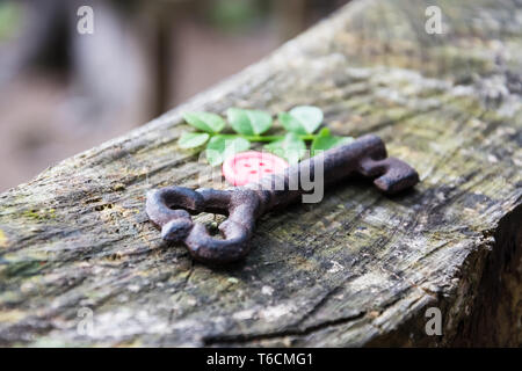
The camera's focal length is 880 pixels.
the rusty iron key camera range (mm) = 218
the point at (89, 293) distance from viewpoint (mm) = 192
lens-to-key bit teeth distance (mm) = 236
